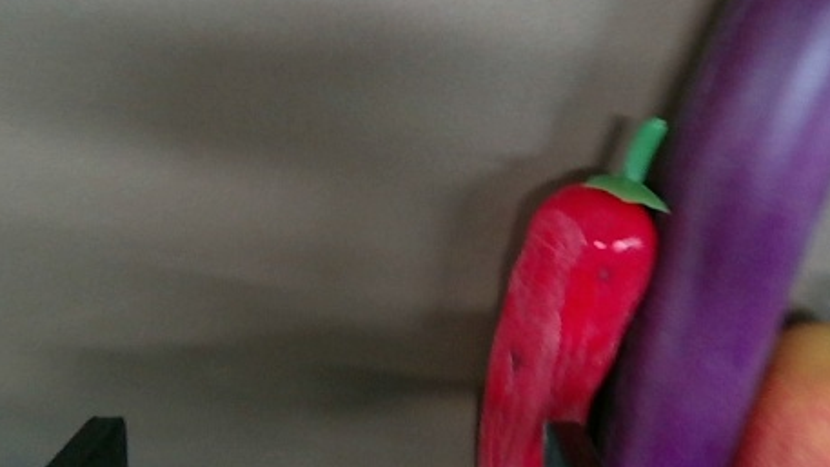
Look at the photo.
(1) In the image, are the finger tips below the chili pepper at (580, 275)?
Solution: yes
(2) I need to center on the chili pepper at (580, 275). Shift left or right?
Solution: right
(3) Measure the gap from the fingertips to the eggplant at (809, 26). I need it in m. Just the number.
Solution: 0.142
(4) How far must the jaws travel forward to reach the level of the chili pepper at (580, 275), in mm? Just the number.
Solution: 12
